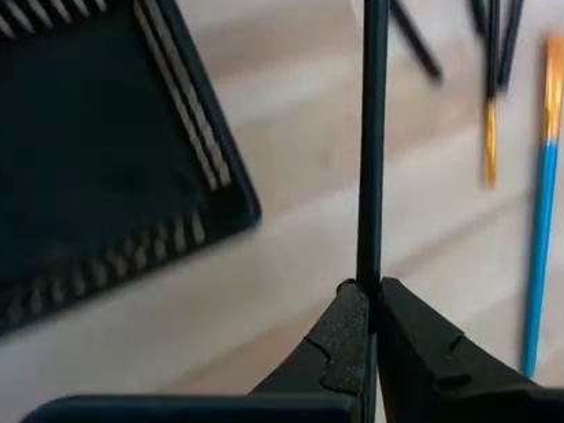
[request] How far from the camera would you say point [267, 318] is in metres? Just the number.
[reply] 0.203
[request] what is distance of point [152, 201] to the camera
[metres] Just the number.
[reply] 0.192
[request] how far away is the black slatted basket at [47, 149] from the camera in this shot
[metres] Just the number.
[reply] 0.186
